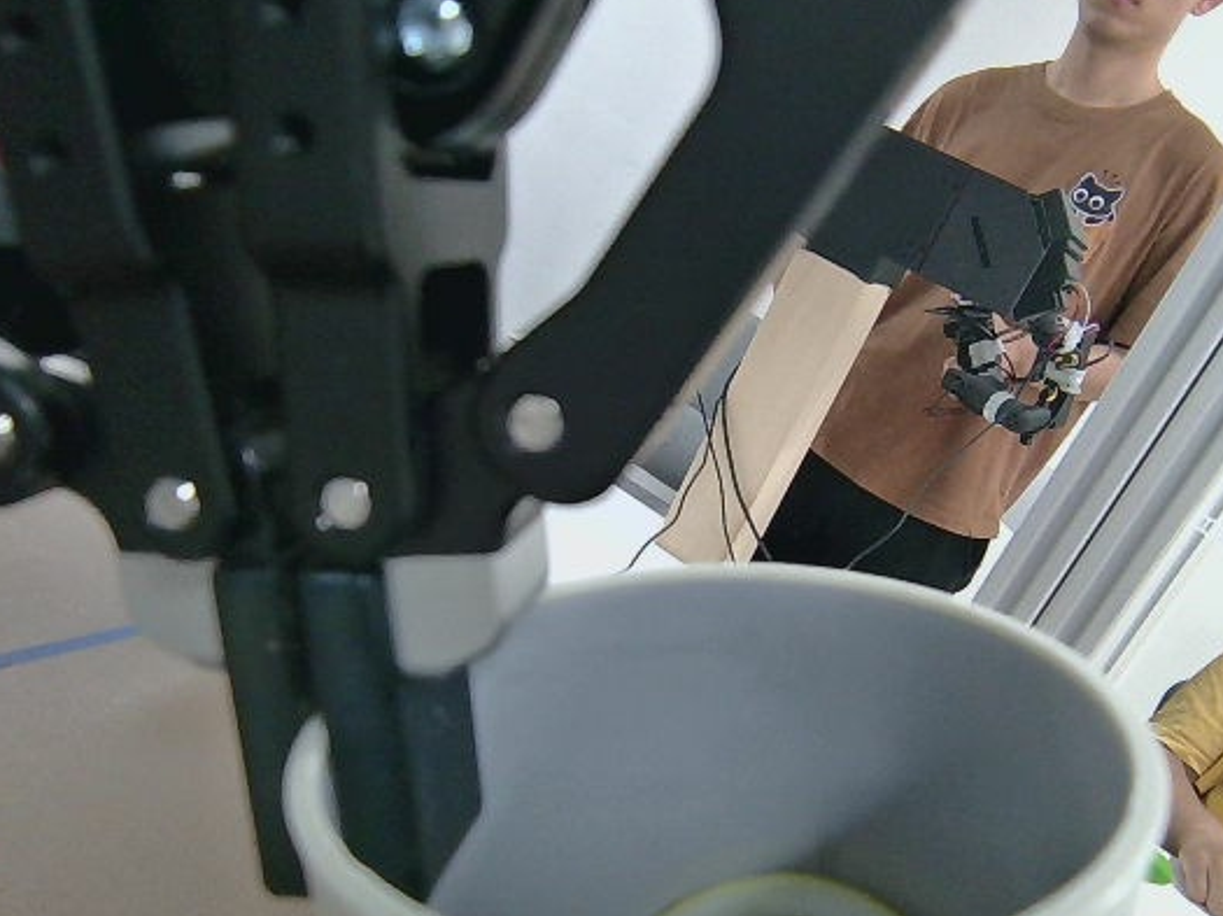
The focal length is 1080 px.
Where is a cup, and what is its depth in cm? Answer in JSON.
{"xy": [695, 728], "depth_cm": 16.7}
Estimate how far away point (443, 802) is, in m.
0.12
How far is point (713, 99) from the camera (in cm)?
8.3
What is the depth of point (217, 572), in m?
0.10
